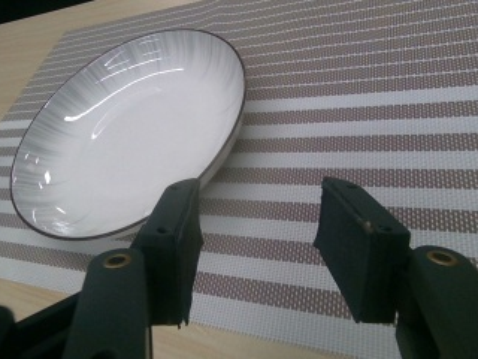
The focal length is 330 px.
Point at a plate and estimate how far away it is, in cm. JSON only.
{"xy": [133, 130], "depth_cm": 26.6}
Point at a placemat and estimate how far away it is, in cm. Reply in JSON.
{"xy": [395, 103], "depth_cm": 19.8}
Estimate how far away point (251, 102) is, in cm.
23.9
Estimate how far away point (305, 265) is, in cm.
16.6
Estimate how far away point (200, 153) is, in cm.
22.7
